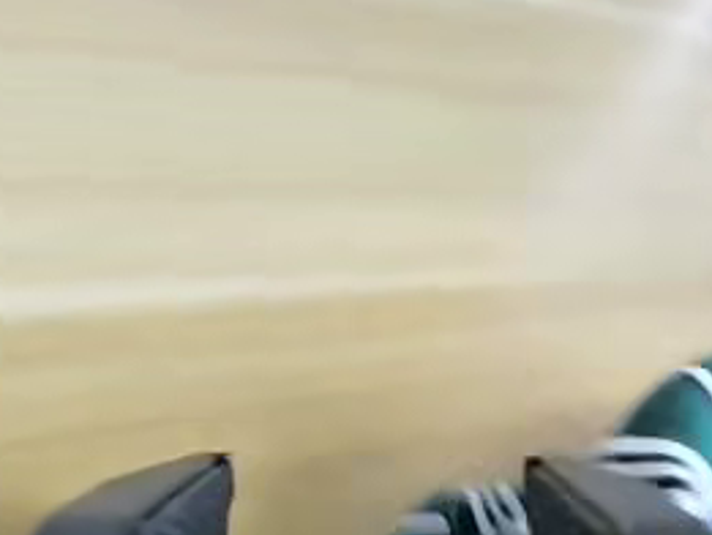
the depth at the surface at column 42, row 454, in cm? Use a full sentence.
=> Relative to the camera, the surface at column 42, row 454 sits at a depth of 10.7 centimeters.
At what distance from the camera does the surface at column 686, row 462 appear, in cm? Use a full sentence.
=> The surface at column 686, row 462 sits 12.7 centimeters from the camera.
How much distance separates the camera from the surface at column 110, row 446, in cm? Use a full sentence.
=> Seen from the camera, the surface at column 110, row 446 lies at a depth of 11.2 centimeters.
Camera-to-surface at column 421, row 519 range, in cm? Use a full sentence.
=> The surface at column 421, row 519 is at a depth of 11.6 centimeters.
Estimate the real-world distance between the surface at column 686, row 462 and the surface at column 42, row 454. (Unit: cm) Use a full sentence.
=> The actual distance between the surface at column 686, row 462 and the surface at column 42, row 454 is close to 9.6 centimeters.
Give me the range from the camera to the surface at column 238, row 375. (Unit: cm) Use a full sentence.
=> From the viewpoint of this photo, the surface at column 238, row 375 is 12.7 centimeters away.
Distance, the surface at column 265, row 468 to the surface at column 110, row 446, in cm? Use a full sentence.
=> From the surface at column 265, row 468 to the surface at column 110, row 446 it is 2.2 centimeters.
How far is the surface at column 366, row 528 from where the picture was taken, in cm? Use a full sentence.
=> The range from the camera to the surface at column 366, row 528 is 11.7 centimeters.
